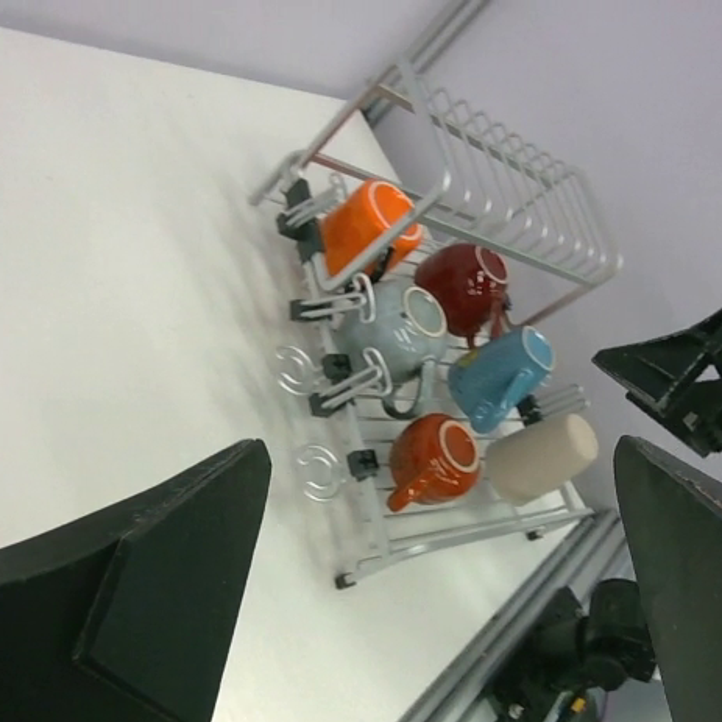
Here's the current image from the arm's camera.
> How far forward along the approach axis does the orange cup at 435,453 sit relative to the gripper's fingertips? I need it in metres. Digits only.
0.212
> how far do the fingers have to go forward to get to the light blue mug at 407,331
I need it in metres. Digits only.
0.296
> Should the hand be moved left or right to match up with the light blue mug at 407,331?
left
